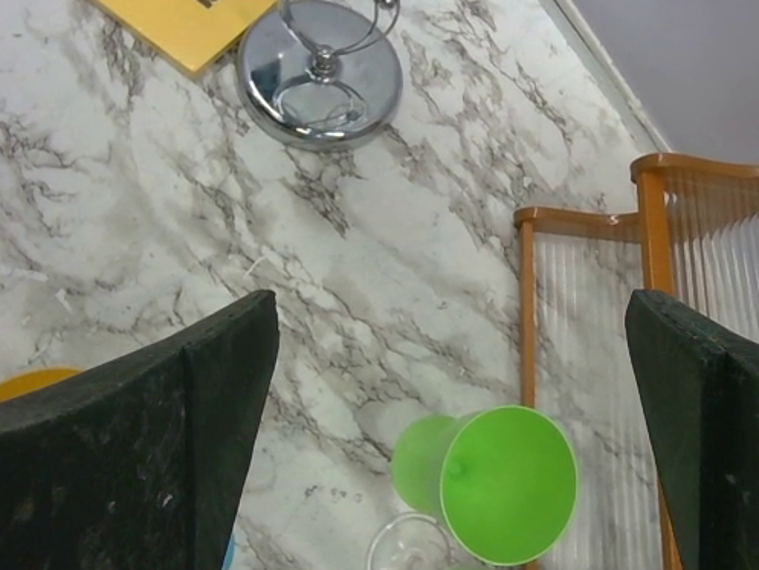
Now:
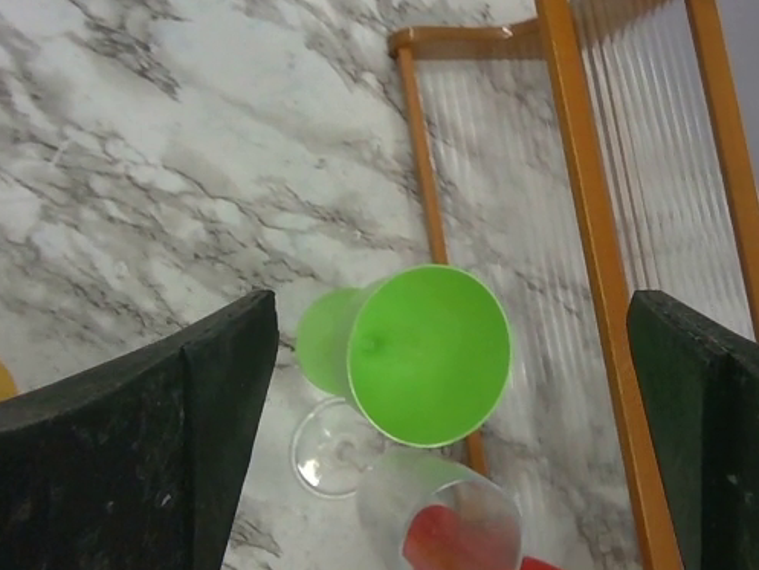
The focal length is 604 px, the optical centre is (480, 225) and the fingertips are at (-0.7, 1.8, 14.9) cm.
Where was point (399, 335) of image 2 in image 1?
[482, 465]
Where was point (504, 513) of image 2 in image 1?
out of view
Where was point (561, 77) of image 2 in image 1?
[651, 269]
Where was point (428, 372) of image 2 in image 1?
[502, 502]
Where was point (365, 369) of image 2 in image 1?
[450, 489]
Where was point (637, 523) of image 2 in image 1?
out of view
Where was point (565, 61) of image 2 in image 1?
[657, 253]
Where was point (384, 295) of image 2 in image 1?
[475, 427]
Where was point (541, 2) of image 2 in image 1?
[643, 204]
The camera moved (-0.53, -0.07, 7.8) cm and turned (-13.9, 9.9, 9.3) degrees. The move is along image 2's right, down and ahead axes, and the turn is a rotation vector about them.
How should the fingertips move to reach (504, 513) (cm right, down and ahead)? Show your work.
In image 1: out of view, so can't triangulate
Estimated depth ≈ 26.1 cm
Right of the camera = (x - centre x) * depth / focal length = (504 - 480) * 26.1 / 604 = 1.0 cm
Down from the camera = (y - centre y) * depth / focal length = (513 - 225) * 26.1 / 604 = 12.4 cm
From the fingertips = (right, down, depth) - fingertips = (1.0, 12.4, 26.1) - (-0.7, 1.8, 14.9) = (1.7, 10.6, 11.2) cm
Between the fingers? no
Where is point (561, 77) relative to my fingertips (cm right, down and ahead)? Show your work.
In image 1: (651, 269)
Lens distortion: small
Without the rotation = (651, 269) rotated by (13.9, -9.9, -9.3) degrees = (537, 103)
Shift in y = 103 - 77 = 26 px
Pixels from centre = 103 - 225 = -122 px
Depth = (focal length * move down - pixels from centre * move ahead) / shift = (604 * (-0.07) - (-122) * 7.8) / 26 = (-42.28 - (-951.6)) / 26 = 909.32 / 26 = 35.0 cm
Right of the camera = (x - centre x) * depth / focal length = (561 - 480) * 35.0 / 604 = 4.7 cm
Down from the camera = (y - centre y) * depth / focal length = (77 - 225) * 35.0 / 604 = -8.6 cm
From the fingertips = (right, down, depth) - fingertips = (4.7, -8.6, 35.0) - (-0.7, 1.8, 14.9) = (5.4, -10.4, 20.1) cm
Between the fingers? no
